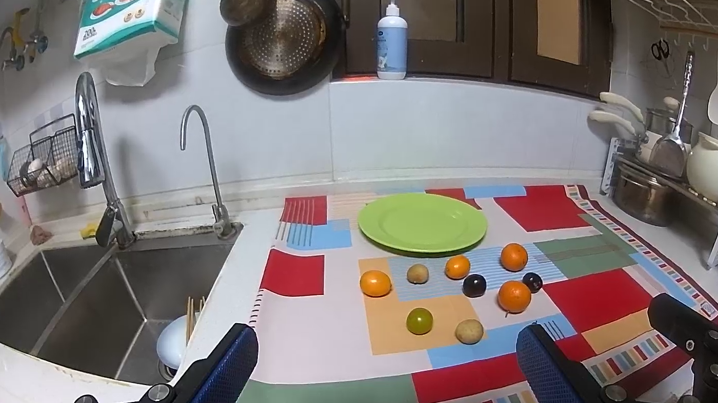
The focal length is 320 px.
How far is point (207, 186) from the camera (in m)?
0.60
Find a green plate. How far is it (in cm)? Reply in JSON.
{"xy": [412, 220], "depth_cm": 55.5}
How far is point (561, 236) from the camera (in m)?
0.52
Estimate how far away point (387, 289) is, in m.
0.38
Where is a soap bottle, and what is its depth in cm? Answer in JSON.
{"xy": [392, 29], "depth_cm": 50.7}
